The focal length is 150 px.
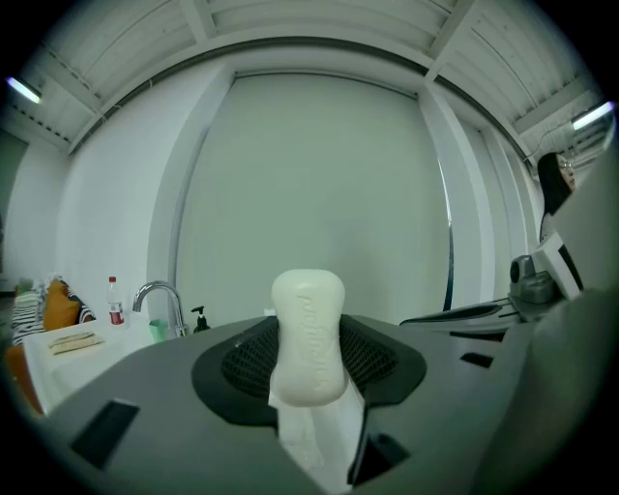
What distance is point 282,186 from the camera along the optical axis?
672mm

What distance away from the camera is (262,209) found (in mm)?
655

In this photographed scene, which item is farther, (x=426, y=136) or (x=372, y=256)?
(x=426, y=136)

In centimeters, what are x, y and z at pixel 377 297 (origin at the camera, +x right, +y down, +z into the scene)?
(33.9, 25.2, 66.9)

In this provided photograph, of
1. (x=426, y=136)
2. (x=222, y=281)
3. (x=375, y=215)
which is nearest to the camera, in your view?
(x=222, y=281)

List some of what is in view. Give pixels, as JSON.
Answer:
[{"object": "soap", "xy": [308, 334]}]

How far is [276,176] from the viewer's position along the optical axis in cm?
67.4

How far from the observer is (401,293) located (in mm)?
683

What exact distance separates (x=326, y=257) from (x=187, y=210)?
0.762m

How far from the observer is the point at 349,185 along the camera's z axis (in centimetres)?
70.0

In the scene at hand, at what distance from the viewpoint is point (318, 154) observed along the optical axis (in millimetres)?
702

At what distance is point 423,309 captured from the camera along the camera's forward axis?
694 millimetres

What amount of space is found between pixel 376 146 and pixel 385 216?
454mm

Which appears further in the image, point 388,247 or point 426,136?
point 426,136

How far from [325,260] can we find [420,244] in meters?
0.567

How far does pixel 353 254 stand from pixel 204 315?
78.7 centimetres

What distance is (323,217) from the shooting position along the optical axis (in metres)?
0.673

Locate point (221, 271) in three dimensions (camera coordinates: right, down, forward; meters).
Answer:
(-0.413, 0.114, 0.617)
